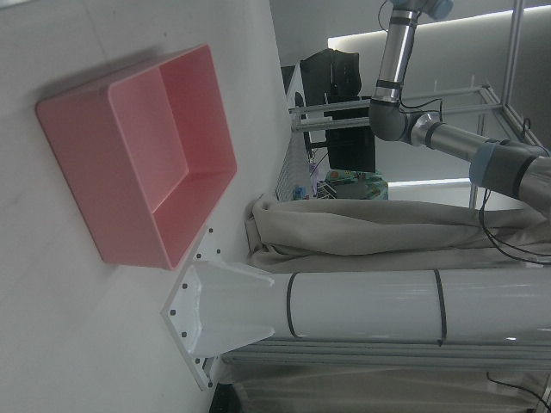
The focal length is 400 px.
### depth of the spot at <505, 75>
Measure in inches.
61.6

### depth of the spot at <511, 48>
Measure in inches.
58.9

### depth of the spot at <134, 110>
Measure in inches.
24.5

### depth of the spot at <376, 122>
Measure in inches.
51.6

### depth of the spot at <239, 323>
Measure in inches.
29.4

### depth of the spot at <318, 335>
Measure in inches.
28.7

